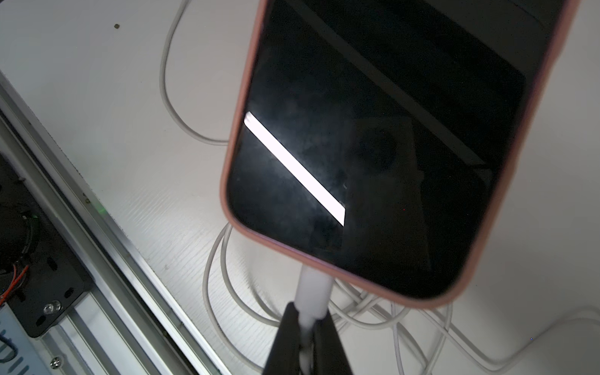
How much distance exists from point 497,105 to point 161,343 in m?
0.335

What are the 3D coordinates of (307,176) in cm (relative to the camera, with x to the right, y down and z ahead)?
(0.2, -0.3, 7.3)

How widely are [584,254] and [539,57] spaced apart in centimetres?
32.7

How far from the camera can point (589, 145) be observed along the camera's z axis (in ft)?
0.906

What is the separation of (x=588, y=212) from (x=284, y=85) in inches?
14.73

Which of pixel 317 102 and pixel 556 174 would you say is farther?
pixel 556 174

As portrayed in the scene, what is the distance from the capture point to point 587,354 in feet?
0.821

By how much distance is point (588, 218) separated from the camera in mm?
266

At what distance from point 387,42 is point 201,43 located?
322 millimetres

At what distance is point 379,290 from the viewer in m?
0.068

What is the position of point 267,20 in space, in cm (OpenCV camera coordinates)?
(-0.9, -4.6, 7.3)

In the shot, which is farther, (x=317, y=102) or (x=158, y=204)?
(x=158, y=204)

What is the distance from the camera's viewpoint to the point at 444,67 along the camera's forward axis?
65 millimetres

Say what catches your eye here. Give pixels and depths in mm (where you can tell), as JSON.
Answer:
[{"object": "pink-cased phone", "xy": [369, 126]}, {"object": "table", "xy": [94, 106], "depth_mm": 316}]

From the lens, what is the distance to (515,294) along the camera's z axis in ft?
0.855

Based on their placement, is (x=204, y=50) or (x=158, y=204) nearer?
(x=158, y=204)

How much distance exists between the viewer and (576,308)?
256mm

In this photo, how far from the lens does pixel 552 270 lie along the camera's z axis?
0.859 ft
